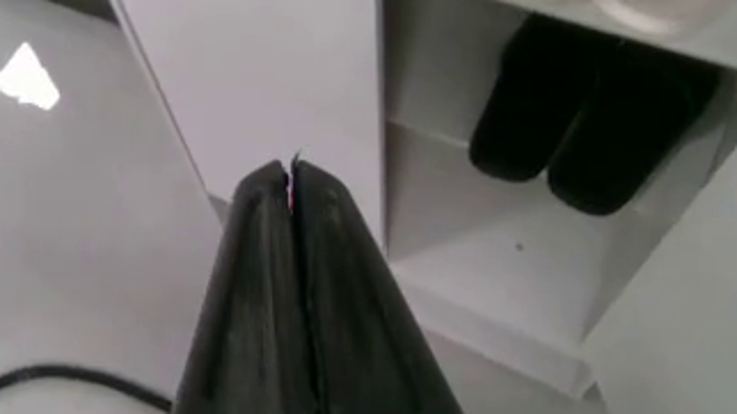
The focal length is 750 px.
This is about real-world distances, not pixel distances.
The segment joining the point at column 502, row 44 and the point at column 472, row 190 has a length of 22.3 centimeters.
